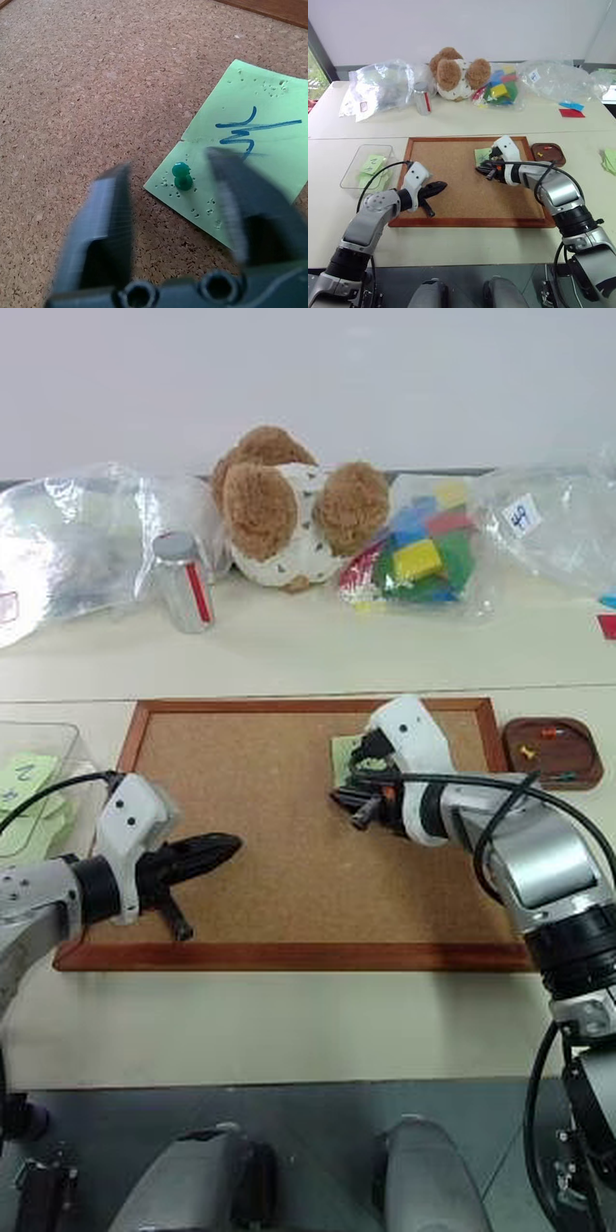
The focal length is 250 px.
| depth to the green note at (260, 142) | 11.6 centimeters |
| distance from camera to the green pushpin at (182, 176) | 10.5 centimeters |
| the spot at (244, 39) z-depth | 14.7 centimeters |
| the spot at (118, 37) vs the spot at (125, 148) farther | The spot at (118, 37) |
